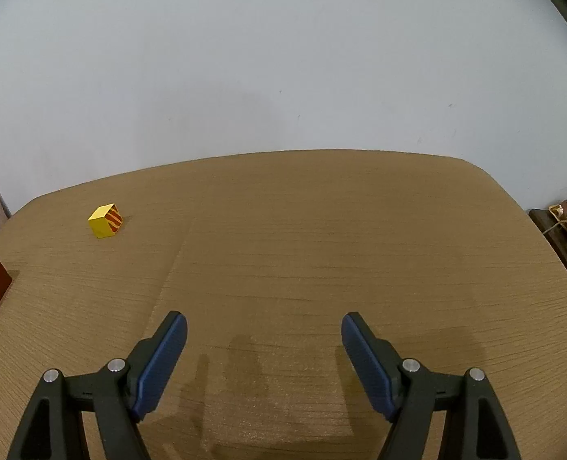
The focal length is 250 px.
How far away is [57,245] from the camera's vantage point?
0.265 meters

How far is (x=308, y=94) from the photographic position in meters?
0.370

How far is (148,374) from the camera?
62mm

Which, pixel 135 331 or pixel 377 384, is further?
pixel 135 331

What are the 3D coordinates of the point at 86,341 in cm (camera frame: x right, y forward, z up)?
(-18.8, 16.6, -10.5)

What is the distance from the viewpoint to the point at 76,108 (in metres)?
0.352

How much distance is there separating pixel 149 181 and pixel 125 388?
40.6 cm

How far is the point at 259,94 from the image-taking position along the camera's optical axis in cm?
37.2

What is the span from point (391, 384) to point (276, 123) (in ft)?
1.369

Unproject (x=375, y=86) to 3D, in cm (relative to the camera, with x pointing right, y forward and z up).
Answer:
(15.6, 35.0, 24.1)

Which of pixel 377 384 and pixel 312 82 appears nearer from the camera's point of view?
pixel 377 384

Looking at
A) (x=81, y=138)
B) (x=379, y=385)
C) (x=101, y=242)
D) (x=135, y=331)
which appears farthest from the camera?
(x=81, y=138)

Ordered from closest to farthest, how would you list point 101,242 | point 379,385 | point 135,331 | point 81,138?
point 379,385, point 135,331, point 101,242, point 81,138

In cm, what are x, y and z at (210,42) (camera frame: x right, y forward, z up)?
(-11.2, 30.9, 30.6)

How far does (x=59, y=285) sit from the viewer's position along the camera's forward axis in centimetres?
21.3

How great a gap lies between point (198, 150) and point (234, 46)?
8.15 inches

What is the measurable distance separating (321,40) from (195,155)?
30.9 centimetres

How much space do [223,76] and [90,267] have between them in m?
0.350

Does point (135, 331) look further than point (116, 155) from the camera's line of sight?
No

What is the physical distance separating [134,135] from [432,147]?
23.04 inches

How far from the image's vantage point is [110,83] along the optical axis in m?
0.333

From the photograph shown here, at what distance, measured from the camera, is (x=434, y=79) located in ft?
1.068

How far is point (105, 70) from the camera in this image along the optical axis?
313mm
